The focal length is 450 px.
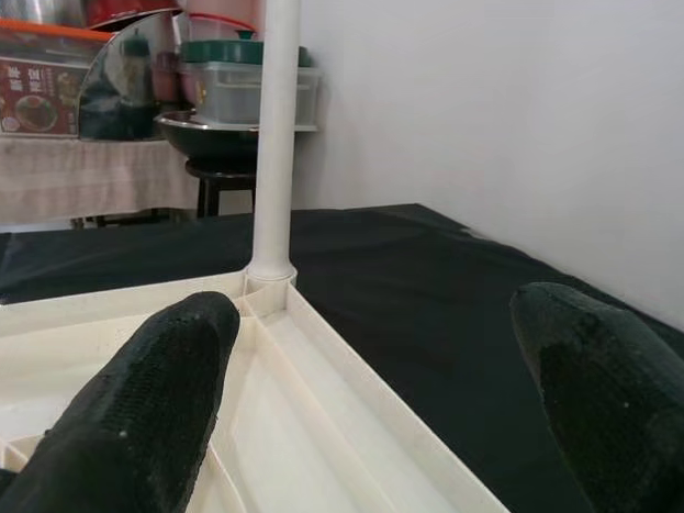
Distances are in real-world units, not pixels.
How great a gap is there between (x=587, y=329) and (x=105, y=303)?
1.292 ft

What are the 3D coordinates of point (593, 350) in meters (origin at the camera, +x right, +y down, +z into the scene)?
(0.041, 0.016, 0.072)

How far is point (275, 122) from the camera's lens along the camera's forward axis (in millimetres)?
401

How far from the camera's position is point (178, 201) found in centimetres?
130.8

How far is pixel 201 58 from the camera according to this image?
0.997 meters

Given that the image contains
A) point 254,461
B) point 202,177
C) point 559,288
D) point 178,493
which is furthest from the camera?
point 202,177

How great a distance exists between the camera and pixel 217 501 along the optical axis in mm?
241

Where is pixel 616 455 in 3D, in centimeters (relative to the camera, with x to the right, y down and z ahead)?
(4.1, 3.0, 6.6)

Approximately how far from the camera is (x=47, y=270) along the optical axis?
0.492m

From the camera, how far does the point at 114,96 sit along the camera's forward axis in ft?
3.826

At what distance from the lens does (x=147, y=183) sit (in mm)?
1251

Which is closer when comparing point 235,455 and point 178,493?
point 178,493

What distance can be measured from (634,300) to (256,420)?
1.699 ft

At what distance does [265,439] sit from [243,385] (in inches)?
2.13

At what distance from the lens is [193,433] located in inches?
2.99

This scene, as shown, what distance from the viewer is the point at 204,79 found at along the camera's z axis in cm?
100.7

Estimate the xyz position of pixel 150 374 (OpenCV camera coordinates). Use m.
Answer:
(-0.029, 0.018, 0.068)

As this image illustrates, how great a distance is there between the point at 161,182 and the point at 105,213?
17.1 centimetres

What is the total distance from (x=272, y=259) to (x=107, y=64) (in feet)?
3.269

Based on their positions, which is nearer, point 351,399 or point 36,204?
point 351,399

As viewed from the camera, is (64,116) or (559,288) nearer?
(559,288)

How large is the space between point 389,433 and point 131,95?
1215 millimetres

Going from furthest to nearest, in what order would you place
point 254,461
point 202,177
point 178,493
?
point 202,177 > point 254,461 > point 178,493
